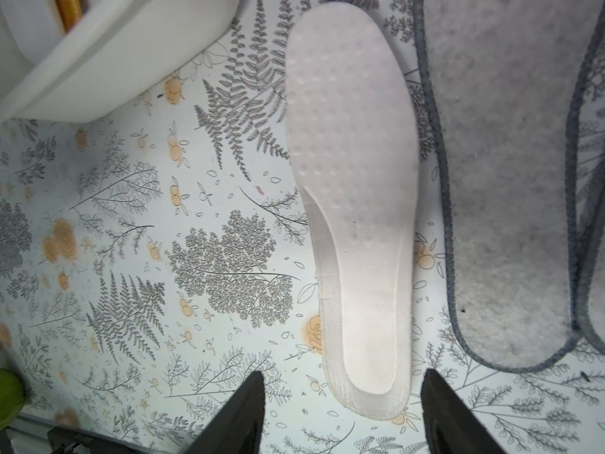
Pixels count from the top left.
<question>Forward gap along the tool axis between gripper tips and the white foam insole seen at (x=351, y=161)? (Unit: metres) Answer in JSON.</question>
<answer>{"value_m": 0.103}</answer>
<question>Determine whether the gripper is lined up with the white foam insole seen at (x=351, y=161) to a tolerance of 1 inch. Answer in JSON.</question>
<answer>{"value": false}</answer>
